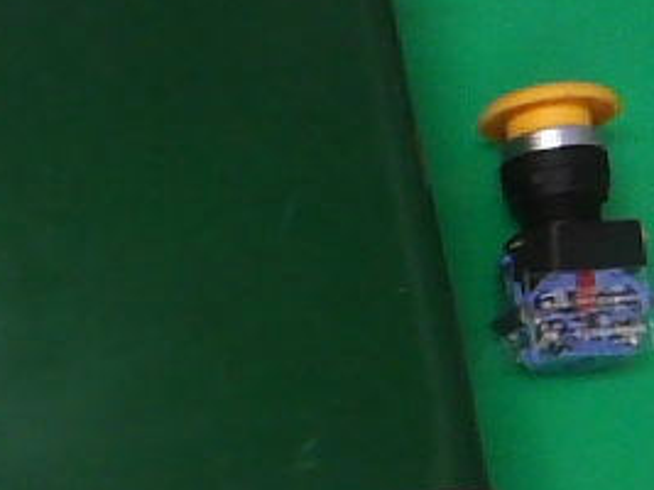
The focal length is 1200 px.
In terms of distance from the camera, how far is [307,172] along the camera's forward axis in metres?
0.292

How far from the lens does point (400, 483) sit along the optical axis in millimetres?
268

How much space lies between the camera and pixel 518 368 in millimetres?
351

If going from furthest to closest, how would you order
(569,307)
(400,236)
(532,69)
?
(532,69)
(569,307)
(400,236)

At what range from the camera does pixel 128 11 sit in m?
0.300

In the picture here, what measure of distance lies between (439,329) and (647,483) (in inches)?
3.86

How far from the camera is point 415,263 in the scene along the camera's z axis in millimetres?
288

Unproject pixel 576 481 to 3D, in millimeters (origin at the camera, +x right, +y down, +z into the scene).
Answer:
(69, 66, 341)

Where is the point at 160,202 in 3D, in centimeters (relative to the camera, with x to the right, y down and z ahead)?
(-3.9, -1.0, 28.4)

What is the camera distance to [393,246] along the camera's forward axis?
0.289m

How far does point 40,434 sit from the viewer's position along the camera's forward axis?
25.9 centimetres

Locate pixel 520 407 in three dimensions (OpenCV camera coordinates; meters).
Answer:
(0.054, 0.046, 0.348)

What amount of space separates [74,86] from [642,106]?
0.603 ft

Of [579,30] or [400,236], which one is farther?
[579,30]

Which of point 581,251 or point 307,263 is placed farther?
point 581,251

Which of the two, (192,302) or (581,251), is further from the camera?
(581,251)

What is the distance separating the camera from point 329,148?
0.968 ft

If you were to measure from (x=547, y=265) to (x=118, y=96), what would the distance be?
0.124 metres

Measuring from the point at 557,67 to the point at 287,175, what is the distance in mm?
131

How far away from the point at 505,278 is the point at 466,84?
0.069 meters

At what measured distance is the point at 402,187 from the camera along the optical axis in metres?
0.295

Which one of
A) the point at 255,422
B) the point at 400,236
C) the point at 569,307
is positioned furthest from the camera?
the point at 569,307

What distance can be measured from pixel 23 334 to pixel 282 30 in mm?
100
